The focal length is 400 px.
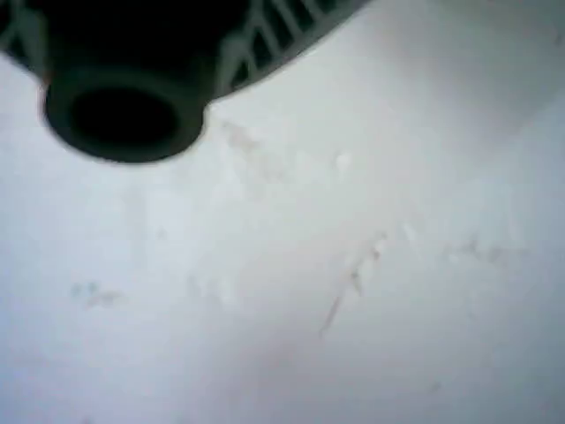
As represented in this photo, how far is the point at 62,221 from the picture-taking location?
0.209 meters

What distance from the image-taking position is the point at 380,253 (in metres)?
0.231

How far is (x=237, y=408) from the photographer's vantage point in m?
0.236

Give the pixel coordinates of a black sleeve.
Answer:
(124, 115)

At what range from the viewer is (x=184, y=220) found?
0.216 metres

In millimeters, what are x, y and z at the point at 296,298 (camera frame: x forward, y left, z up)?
(230, -2, -50)

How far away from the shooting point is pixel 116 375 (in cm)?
22.5

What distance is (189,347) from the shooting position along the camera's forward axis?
227 mm

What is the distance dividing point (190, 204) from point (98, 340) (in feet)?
0.300

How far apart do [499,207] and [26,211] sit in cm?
26.0

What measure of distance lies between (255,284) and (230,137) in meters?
0.083

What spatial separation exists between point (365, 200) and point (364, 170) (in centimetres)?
1.7

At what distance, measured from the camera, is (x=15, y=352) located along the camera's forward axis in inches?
8.53

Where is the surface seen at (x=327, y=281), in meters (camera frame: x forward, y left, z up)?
(0.230, -0.020, -0.040)

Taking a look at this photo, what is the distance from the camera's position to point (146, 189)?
211 millimetres
